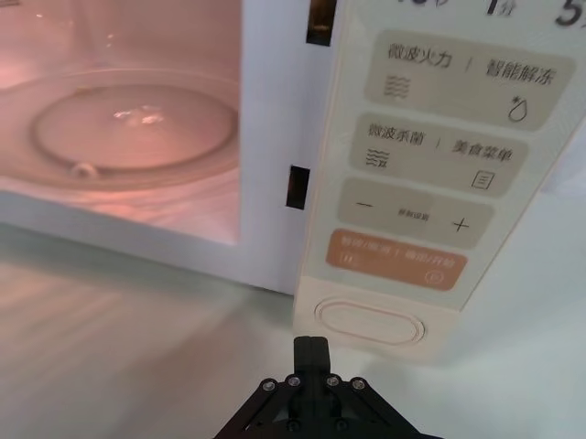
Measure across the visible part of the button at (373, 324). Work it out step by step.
Physical size ≈ 5.6 cm
Edge pixels: (315, 309), (420, 336)
Size in the image = √((420 - 315)² + (336 - 309)²) = 108 px
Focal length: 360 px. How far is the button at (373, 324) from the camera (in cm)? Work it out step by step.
Distance from the camera = focal length · physical size / size in the image = 360 · 5.6 / 108 = 18.7 cm
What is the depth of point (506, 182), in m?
0.13
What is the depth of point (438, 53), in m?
0.11
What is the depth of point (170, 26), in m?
0.43
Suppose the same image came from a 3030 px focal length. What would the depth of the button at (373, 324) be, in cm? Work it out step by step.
Distance from the camera = focal length · physical size / size in the image = 3030 · 5.6 / 108 = 157.1 cm
